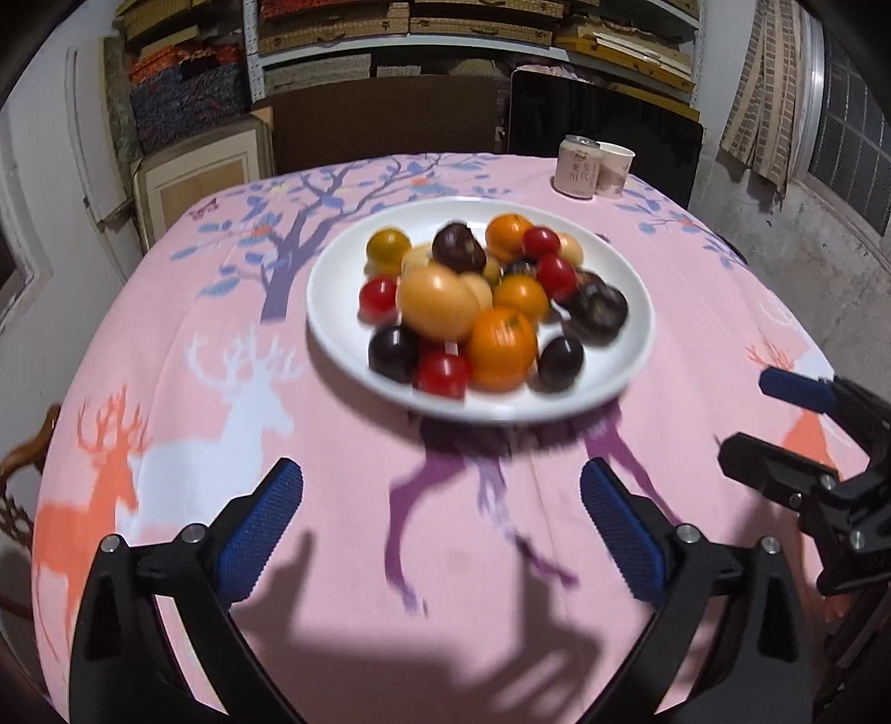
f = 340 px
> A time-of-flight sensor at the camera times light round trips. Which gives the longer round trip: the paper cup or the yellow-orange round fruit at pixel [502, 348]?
The paper cup.
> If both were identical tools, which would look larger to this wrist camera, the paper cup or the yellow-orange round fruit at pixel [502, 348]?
The yellow-orange round fruit.
